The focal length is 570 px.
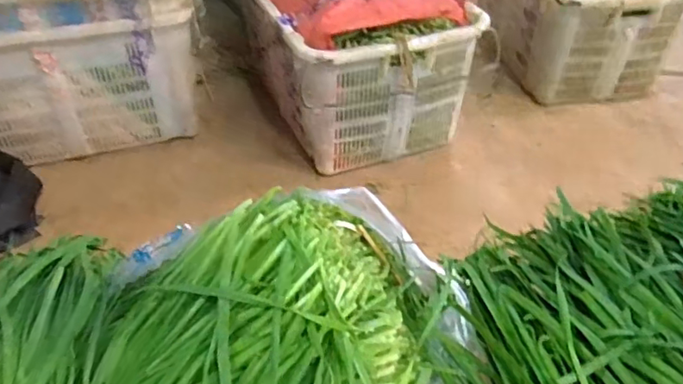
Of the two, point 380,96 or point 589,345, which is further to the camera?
point 380,96

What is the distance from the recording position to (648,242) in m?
0.635

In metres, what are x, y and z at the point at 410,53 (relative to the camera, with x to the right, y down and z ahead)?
(0.143, -0.284, 1.150)

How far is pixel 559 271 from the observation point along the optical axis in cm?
64.0

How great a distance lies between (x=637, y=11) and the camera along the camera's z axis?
134.9cm

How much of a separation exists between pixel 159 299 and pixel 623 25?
1.306 meters

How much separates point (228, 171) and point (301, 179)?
169 millimetres

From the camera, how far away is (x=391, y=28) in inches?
45.36

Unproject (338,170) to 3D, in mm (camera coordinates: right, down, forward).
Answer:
(-6, -51, 1335)

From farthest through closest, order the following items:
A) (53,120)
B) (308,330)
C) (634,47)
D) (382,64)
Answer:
1. (634,47)
2. (53,120)
3. (382,64)
4. (308,330)

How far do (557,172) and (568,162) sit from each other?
4.3 cm

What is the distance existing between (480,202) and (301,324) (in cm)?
82.9

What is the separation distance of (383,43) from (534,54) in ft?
1.920

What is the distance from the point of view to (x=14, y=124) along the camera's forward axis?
4.123 feet

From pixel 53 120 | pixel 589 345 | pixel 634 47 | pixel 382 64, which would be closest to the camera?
pixel 589 345

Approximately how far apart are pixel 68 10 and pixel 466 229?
2.991 ft

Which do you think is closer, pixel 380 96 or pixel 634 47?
pixel 380 96

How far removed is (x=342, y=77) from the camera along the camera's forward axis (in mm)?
1154

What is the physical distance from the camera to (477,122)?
143.7 cm

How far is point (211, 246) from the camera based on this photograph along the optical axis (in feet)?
1.884

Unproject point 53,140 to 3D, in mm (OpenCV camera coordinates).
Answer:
(-650, -119, 1324)

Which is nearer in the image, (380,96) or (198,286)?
(198,286)

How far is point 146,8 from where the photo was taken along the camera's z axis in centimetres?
119.9
